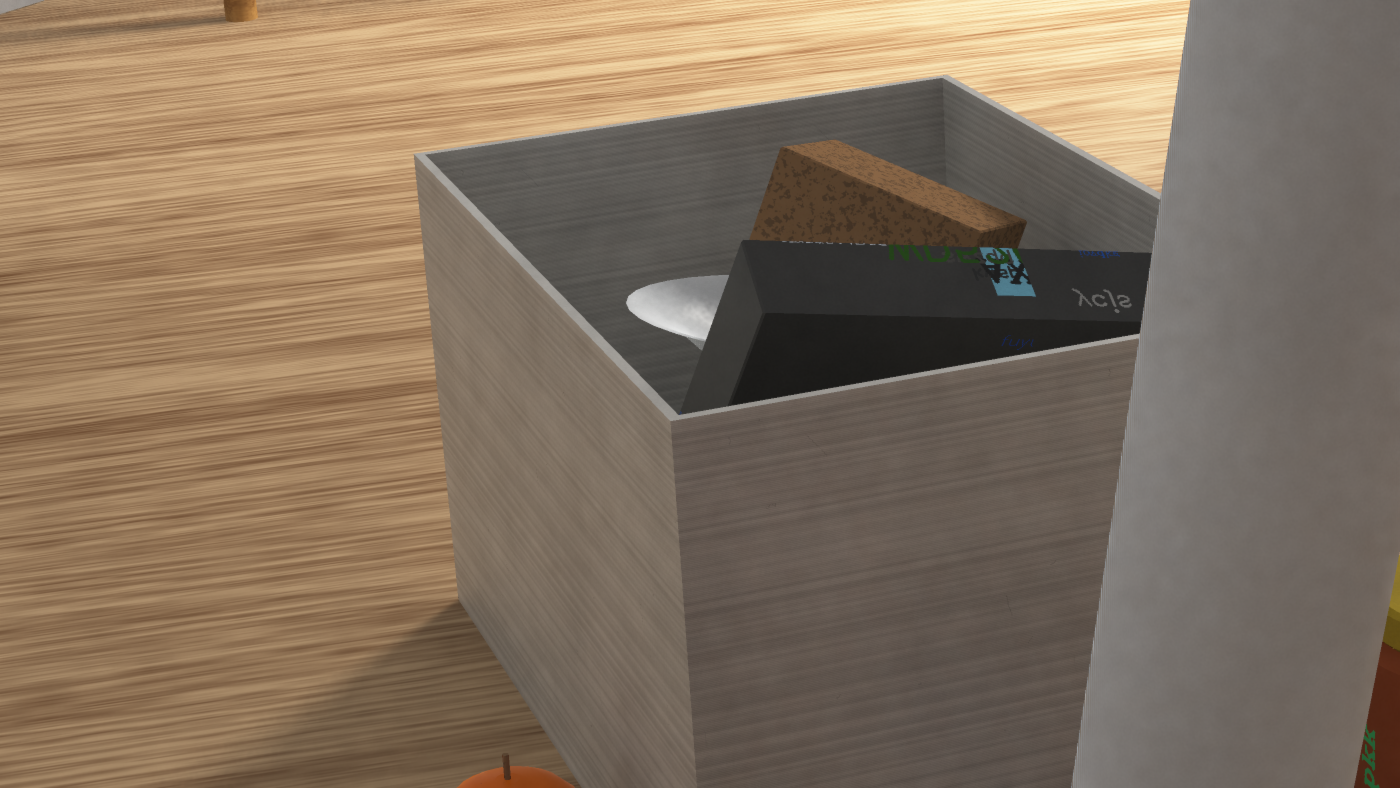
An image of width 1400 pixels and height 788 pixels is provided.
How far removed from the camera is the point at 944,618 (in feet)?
3.57

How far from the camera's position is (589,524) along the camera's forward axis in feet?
3.83

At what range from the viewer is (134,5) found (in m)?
2.73

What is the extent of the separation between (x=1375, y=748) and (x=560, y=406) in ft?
1.09

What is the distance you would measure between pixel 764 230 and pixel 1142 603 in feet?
1.78

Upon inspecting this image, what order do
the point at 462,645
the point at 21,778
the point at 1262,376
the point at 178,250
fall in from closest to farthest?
the point at 1262,376 < the point at 21,778 < the point at 462,645 < the point at 178,250

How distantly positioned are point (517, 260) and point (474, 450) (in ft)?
0.54

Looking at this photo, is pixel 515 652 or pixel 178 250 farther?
pixel 178 250

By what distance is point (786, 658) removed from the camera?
3.521ft

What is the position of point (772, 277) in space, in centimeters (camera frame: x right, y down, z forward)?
(2.7, -4.3, 112.1)

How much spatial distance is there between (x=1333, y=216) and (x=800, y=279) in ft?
1.34

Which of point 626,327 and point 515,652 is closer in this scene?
point 515,652

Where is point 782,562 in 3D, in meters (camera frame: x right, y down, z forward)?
(0.029, 0.059, 1.061)

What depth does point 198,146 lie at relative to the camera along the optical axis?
88.96 inches

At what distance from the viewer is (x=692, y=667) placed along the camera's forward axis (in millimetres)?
1062

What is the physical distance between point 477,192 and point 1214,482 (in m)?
0.67

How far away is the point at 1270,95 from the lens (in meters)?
0.73

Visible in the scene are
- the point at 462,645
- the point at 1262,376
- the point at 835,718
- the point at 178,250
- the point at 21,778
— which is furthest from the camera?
the point at 178,250

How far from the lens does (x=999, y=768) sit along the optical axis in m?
1.12

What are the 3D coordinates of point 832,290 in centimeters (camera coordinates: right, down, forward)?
(4.9, -3.8, 112.4)

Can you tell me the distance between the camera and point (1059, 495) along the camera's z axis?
1088 millimetres

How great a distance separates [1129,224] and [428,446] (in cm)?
50.8
